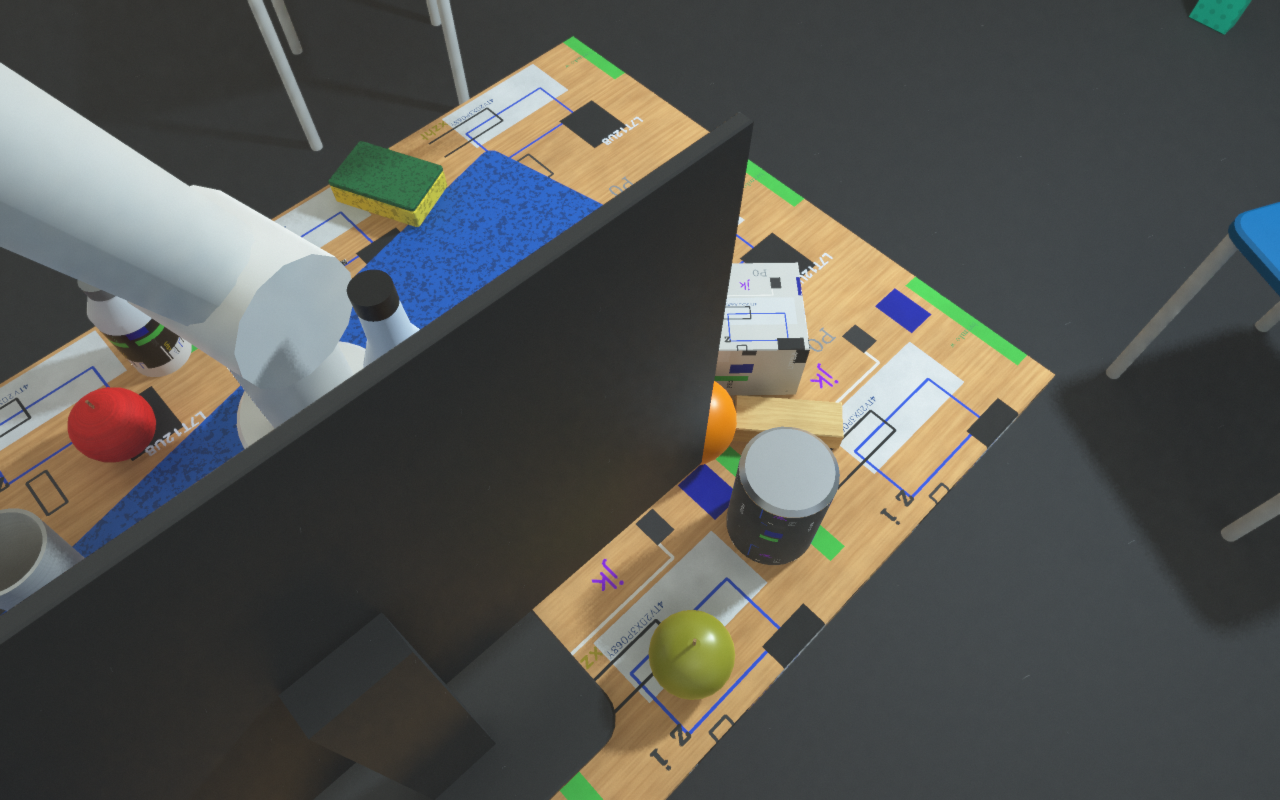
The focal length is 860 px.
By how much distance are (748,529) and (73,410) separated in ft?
1.85

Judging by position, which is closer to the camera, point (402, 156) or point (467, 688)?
point (467, 688)

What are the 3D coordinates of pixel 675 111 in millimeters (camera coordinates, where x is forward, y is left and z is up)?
(973, -40, 328)

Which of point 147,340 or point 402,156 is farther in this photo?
point 402,156

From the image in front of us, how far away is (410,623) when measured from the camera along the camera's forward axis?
1.432 ft

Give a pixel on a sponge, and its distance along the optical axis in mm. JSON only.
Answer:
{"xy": [388, 183], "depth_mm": 874}

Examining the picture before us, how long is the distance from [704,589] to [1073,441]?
1.32m

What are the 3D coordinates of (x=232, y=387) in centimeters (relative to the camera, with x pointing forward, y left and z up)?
(78.7, 37.4, 1.1)

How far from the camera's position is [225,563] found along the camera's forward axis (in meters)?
0.29

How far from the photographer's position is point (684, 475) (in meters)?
0.61

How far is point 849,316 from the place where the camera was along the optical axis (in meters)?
0.83

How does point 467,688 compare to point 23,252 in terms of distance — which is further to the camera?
point 467,688

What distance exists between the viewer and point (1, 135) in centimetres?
38.0

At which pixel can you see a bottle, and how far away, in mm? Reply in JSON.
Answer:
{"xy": [136, 334], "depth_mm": 739}

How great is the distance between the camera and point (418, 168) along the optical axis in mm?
884

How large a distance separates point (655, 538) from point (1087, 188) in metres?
1.84

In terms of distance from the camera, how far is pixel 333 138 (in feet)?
7.03

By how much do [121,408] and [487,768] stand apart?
42.4 cm

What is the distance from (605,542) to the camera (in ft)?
1.91
